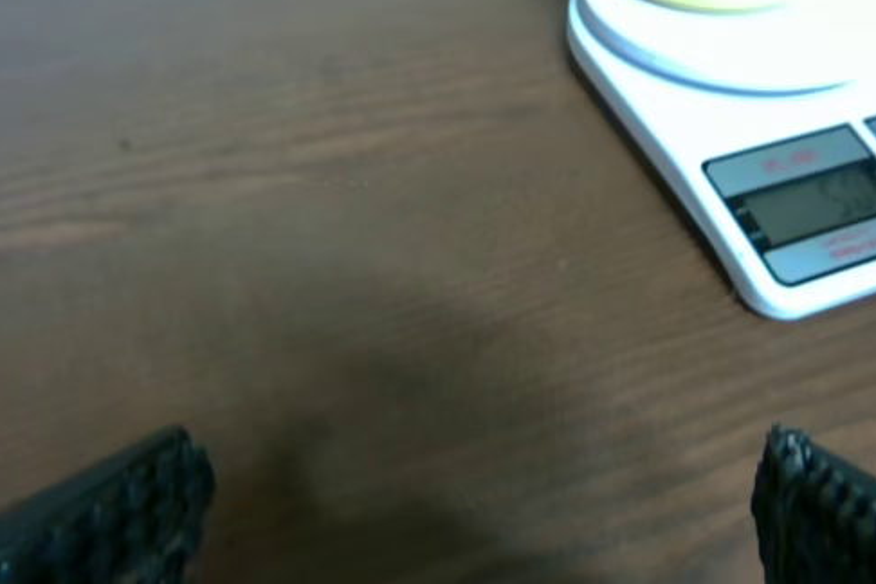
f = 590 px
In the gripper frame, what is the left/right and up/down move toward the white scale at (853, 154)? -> 5.4 in right; 0.5 in up
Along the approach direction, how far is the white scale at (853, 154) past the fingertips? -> 5.6 in
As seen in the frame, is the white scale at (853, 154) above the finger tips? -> yes
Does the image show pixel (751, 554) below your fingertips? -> yes
